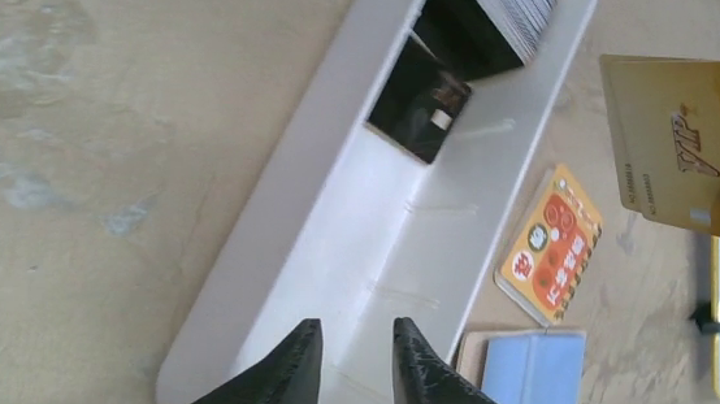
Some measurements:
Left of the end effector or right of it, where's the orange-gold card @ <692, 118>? Right
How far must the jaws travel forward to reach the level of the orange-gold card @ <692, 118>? 7.6 cm
